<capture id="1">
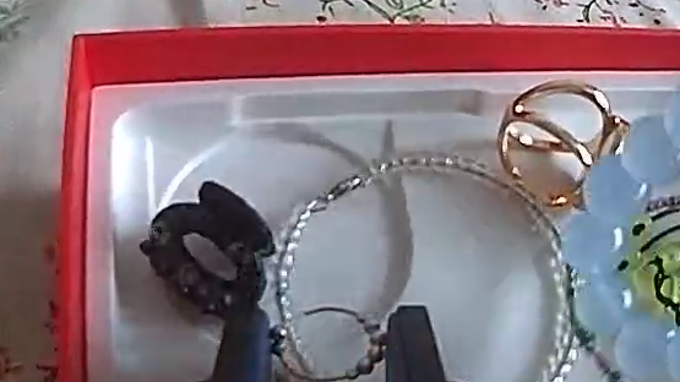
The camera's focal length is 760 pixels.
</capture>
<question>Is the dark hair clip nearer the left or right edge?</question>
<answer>left</answer>
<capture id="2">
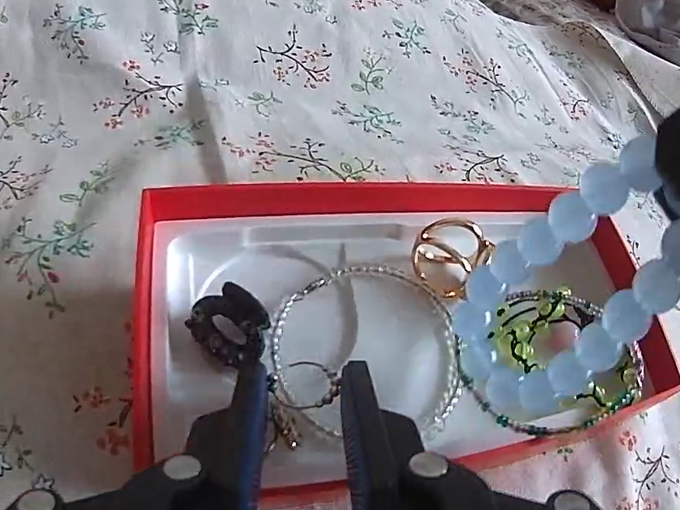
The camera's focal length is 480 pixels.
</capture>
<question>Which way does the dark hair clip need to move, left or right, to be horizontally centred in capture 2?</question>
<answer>right</answer>
